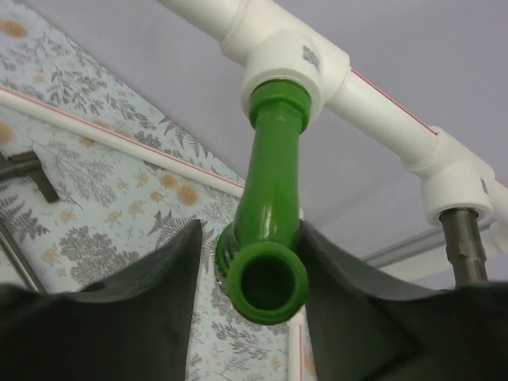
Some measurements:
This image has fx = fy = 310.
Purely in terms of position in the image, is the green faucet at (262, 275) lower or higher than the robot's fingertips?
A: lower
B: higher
A

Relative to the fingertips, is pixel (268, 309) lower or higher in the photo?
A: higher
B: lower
B

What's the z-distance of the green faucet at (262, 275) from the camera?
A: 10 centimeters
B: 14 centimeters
A

